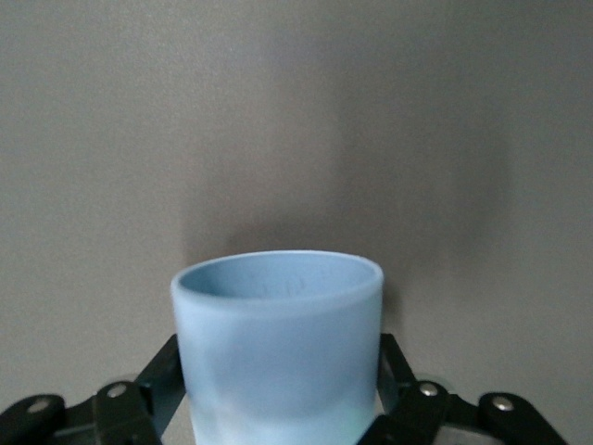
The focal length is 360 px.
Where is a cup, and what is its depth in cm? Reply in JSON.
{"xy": [279, 328], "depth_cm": 10.3}
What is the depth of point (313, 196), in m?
0.177
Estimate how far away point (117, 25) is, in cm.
17.6
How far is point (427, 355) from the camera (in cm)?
17.7
